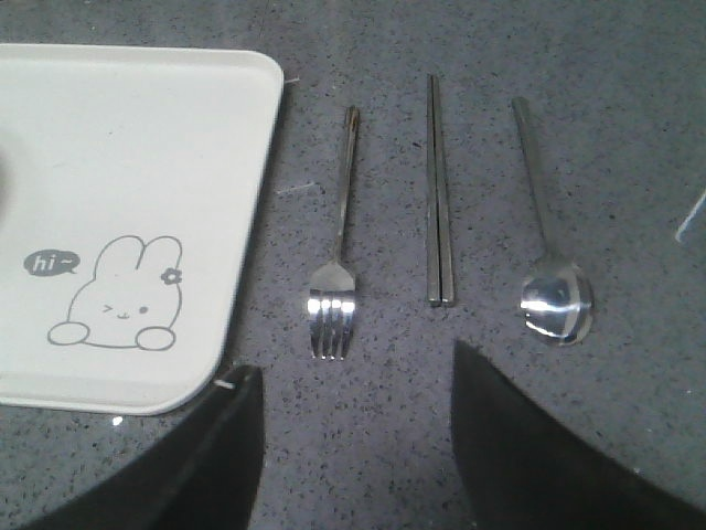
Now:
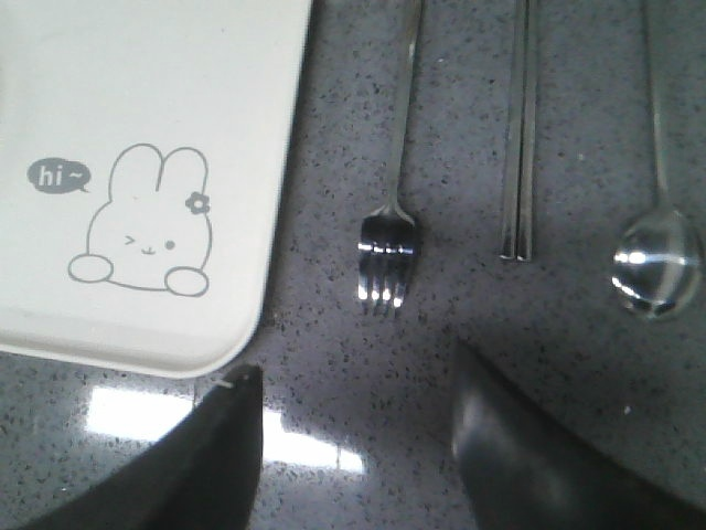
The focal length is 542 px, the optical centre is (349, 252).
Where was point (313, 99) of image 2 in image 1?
[273, 200]
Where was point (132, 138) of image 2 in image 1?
[120, 232]
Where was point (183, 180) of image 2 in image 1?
[160, 260]
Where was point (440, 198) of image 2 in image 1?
[377, 263]
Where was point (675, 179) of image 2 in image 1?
[561, 240]
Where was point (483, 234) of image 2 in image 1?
[414, 287]
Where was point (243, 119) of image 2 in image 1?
[214, 214]
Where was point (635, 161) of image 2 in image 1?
[528, 230]
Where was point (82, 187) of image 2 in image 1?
[70, 270]
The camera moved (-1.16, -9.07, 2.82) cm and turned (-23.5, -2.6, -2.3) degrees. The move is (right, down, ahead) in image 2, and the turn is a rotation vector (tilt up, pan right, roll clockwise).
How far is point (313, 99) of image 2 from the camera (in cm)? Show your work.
Match in image 1: (273, 200)
Lens distortion: small
With the camera's turn undone = (273, 200) rotated by (23.5, 2.6, 2.3) degrees = (297, -50)
Shift in y = -50 - 99 = -149 px
Pixels from centre = -50 - 252 = -302 px
Depth = (focal length * move down - pixels from centre * move ahead) / shift = (542 * (-9.07) - (-302) * 2.82) / (-149) = (-4915.94 - (-851.64)) / (-149) = -4064.3 / (-149) = 27.3 cm
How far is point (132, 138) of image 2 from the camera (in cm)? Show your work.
Match in image 1: (120, 232)
Lens distortion: small
With the camera's turn undone = (120, 232) rotated by (23.5, 2.6, 2.3) degrees = (131, -15)
Shift in y = -15 - 138 = -153 px
Pixels from centre = -15 - 252 = -267 px
Depth = (focal length * move down - pixels from centre * move ahead) / shift = (542 * (-9.07) - (-267) * 2.82) / (-153) = (-4915.94 - (-752.94)) / (-153) = -4163 / (-153) = 27.2 cm
